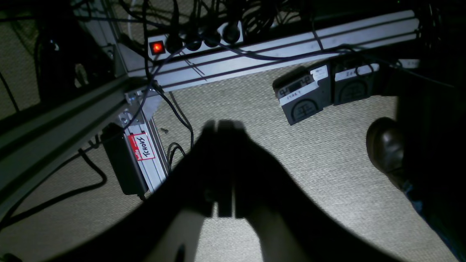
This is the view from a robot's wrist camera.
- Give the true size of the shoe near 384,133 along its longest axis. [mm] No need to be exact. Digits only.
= 188
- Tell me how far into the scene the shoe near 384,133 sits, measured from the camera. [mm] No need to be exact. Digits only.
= 619
